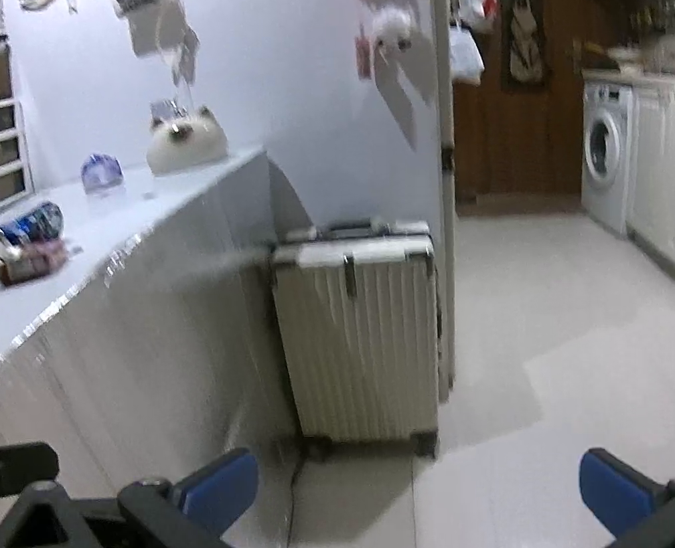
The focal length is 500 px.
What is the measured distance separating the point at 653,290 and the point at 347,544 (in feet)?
5.459

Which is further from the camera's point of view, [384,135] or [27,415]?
[384,135]

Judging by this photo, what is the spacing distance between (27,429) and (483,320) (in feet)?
5.393

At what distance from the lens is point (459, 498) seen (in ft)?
3.374

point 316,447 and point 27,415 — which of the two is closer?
point 27,415

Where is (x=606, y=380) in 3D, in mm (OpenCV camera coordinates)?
(809, 314, 1329)

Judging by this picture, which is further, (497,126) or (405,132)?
(497,126)

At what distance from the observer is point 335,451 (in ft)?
4.027

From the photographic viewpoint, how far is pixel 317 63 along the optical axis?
1073 mm

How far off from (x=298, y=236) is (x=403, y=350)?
0.359 m

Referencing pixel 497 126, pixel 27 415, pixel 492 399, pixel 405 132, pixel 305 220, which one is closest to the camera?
pixel 27 415

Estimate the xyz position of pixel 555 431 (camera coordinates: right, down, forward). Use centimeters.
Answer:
(56.6, 41.0, 117.1)

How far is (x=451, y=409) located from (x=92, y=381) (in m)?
1.095

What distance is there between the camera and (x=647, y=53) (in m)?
2.502

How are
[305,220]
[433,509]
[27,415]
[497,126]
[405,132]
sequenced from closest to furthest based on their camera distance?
[27,415], [433,509], [405,132], [305,220], [497,126]

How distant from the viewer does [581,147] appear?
116.30 inches

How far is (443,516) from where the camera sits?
986 mm

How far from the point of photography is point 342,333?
1.067 m

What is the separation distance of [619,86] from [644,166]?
1.605ft

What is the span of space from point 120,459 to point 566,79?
3.246 m

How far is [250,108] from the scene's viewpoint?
3.710 feet

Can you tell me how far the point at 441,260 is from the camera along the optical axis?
119.9cm

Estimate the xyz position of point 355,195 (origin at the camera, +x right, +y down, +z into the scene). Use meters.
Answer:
(0.039, -0.188, 1.179)
